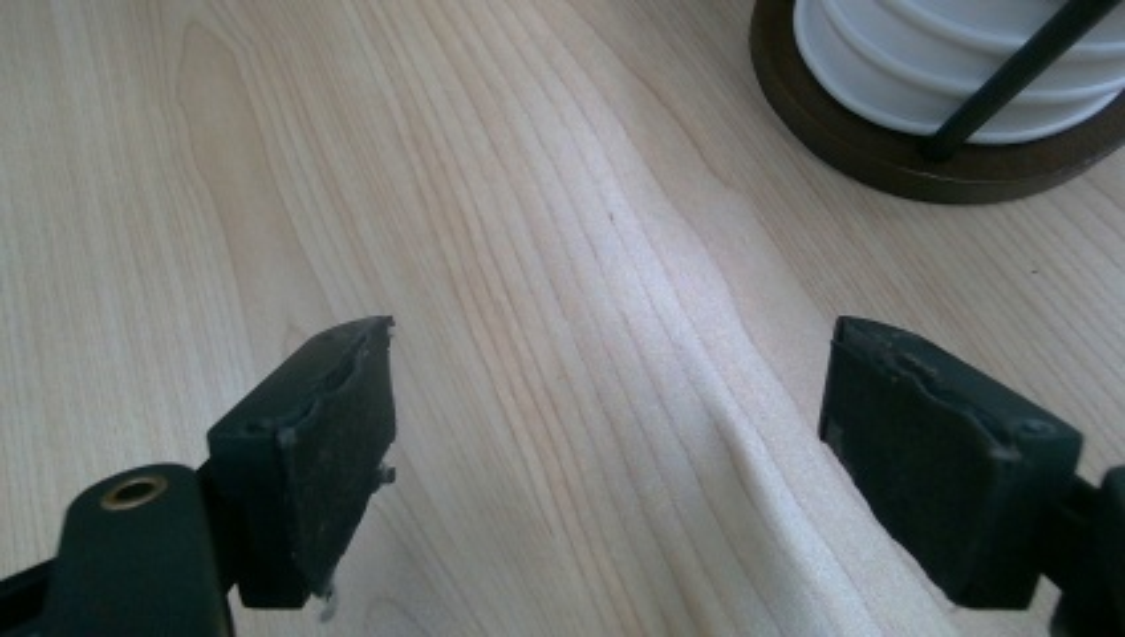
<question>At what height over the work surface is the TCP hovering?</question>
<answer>~3.7 centimeters</answer>
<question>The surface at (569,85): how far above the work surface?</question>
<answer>~0.0 centimeters</answer>
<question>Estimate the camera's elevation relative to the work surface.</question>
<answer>~14.5 centimeters</answer>
